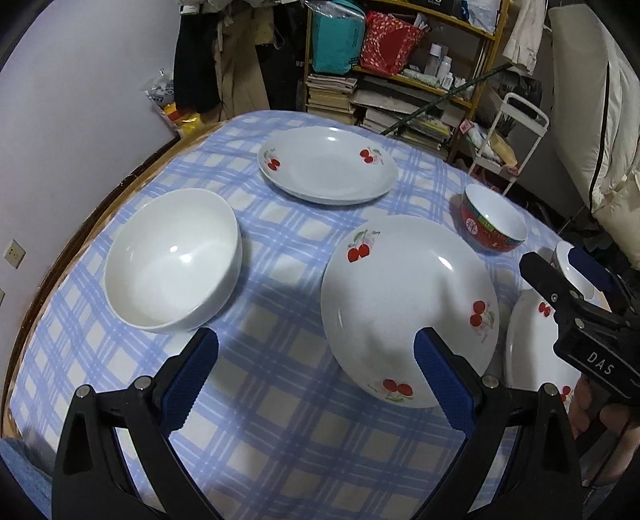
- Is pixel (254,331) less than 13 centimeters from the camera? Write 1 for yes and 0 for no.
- 0
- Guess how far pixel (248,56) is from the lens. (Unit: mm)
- Roughly 682 millimeters.
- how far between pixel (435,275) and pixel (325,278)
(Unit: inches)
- It comes to 5.0 inches.
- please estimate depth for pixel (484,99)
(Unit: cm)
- Close to 63.6 centimeters.
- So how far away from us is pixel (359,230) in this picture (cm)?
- The camera is 23.5 centimeters from pixel (359,230).
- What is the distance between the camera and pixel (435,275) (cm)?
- Approximately 24.6 centimeters.
